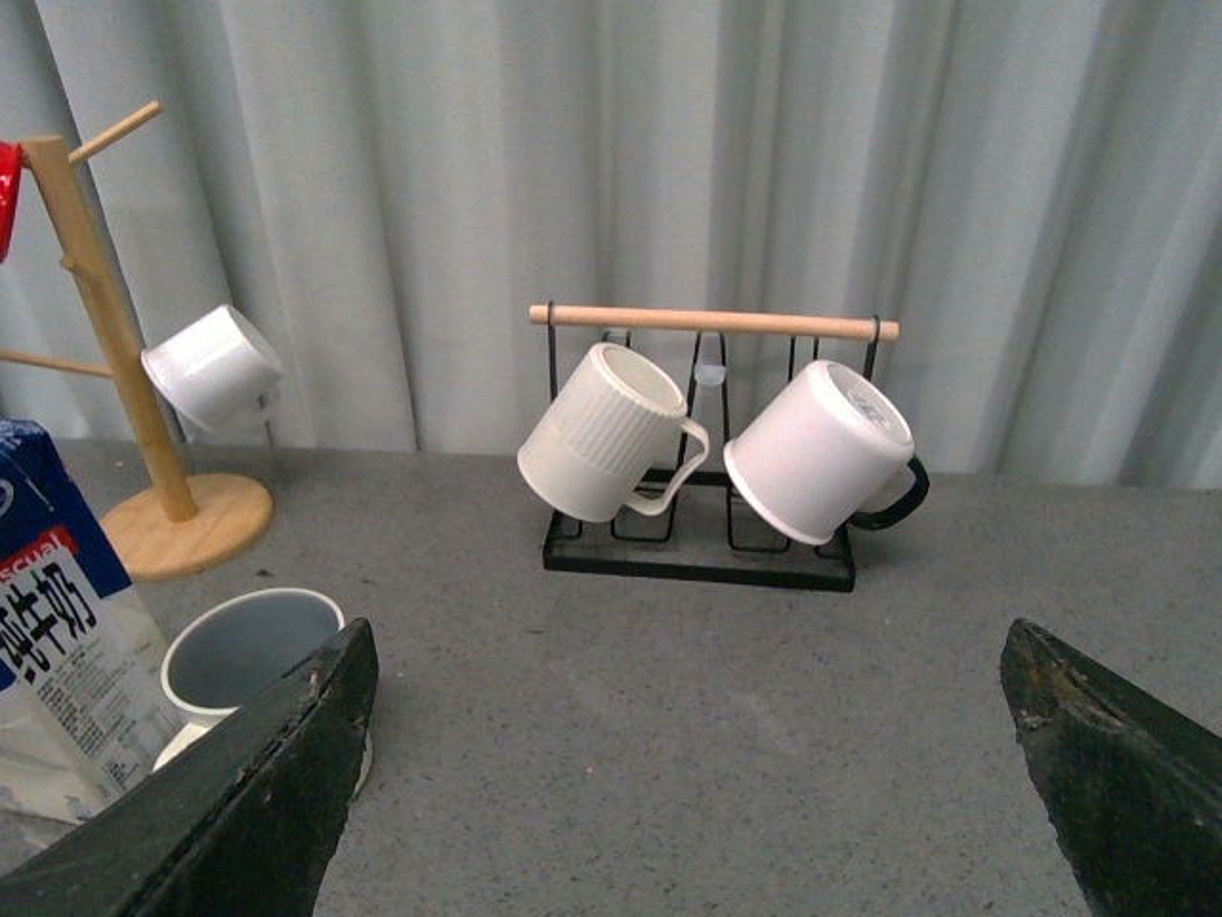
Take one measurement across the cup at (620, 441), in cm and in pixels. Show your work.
Physical size: about 11.5 cm
Edge pixels: (568, 515), (668, 375)
Size in pixels = sqrt((668 - 568)^2 + (515 - 375)^2) = 172 px
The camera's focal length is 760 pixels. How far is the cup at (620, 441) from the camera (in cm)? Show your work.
Distance from the camera = focal length * physical size / size in pixels = 760 * 11.5 / 172 = 50.8 cm
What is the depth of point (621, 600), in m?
0.531
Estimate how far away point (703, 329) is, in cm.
52.5
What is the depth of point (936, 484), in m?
0.668
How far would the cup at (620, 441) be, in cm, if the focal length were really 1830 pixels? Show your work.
Distance from the camera = focal length * physical size / size in pixels = 1830 * 11.5 / 172 = 122.4 cm
